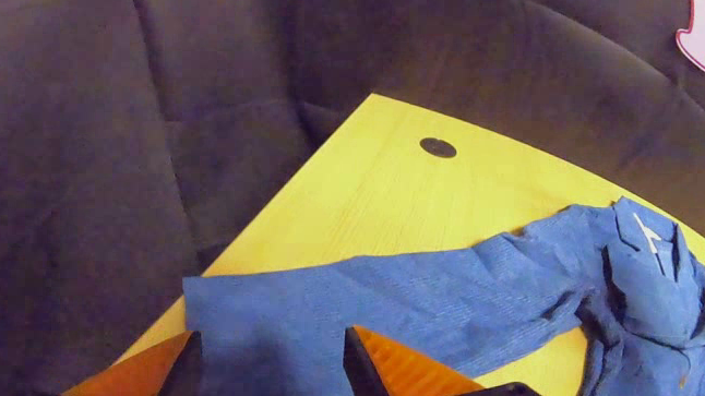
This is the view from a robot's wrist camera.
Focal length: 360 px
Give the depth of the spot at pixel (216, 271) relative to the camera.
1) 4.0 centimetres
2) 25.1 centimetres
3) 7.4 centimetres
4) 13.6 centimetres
2
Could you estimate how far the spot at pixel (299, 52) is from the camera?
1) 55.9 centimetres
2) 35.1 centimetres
1
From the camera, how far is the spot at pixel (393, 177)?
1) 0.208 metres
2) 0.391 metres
2
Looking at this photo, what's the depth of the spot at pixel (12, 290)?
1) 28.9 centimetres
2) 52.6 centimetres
1
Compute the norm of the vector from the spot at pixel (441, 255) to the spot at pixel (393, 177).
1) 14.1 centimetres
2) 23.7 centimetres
1
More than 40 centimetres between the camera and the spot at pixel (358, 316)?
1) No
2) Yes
1
